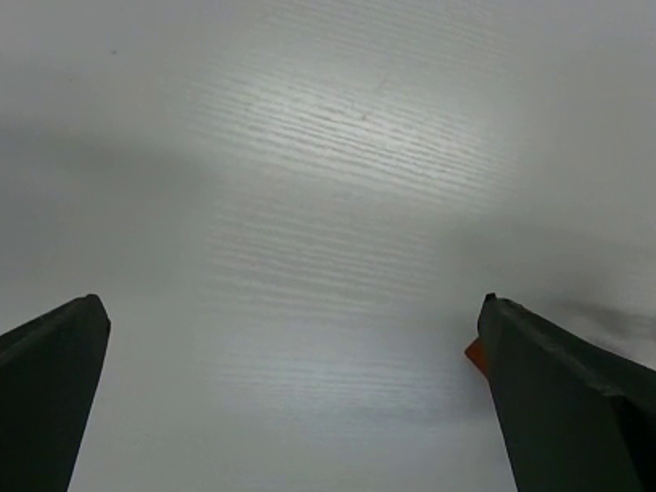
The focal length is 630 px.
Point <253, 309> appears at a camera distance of 31.2 cm.
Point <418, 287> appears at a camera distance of 34.1 cm.
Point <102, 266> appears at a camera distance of 28.2 cm.
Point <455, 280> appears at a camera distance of 34.8 cm.
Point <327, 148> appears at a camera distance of 30.4 cm.
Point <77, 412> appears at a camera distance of 13.2 cm.
